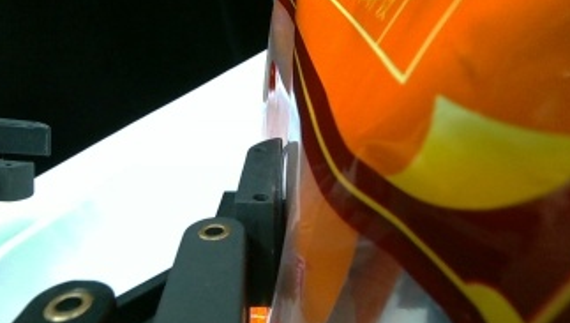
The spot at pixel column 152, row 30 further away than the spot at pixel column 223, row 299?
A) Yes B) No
A)
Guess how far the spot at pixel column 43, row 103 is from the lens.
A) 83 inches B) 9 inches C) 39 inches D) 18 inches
C)
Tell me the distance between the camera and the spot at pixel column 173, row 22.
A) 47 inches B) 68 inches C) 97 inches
A)
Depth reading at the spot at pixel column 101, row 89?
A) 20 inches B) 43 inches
B)
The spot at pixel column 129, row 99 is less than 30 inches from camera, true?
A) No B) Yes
A)
